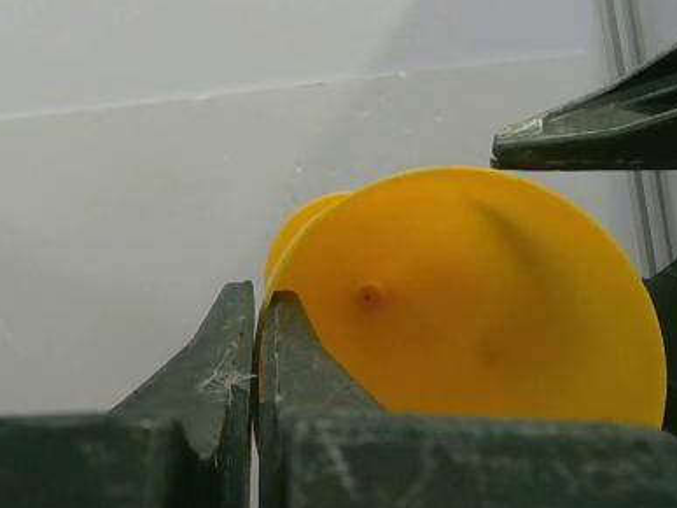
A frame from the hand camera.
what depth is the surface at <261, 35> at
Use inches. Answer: Depth: 24.3 in.
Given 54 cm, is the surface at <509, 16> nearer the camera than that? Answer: no
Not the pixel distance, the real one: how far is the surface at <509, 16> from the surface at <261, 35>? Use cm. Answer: About 29.6 cm.
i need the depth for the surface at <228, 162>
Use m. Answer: Its depth is about 0.602 m.
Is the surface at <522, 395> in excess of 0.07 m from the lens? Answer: yes
